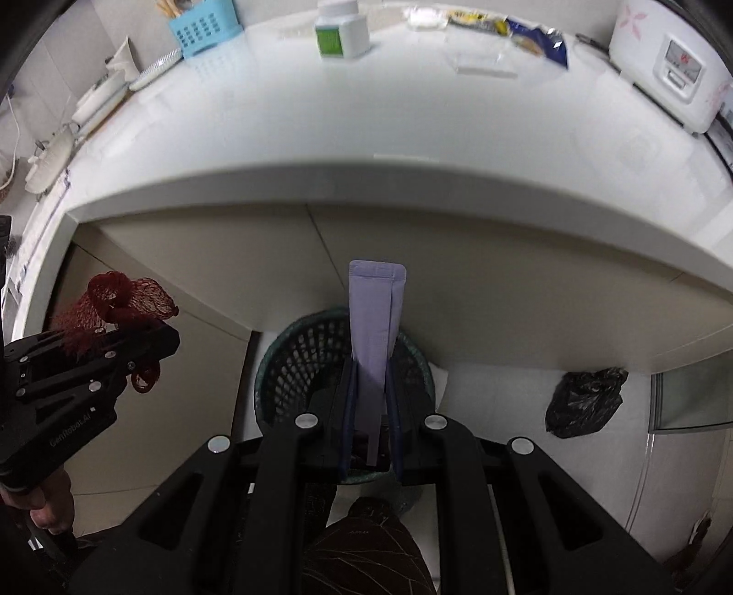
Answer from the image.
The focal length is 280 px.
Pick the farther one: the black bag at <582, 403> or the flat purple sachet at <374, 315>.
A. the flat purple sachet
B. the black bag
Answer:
B
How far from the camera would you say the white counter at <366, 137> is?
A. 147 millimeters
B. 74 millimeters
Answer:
A
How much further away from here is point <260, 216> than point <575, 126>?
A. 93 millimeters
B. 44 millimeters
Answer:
A
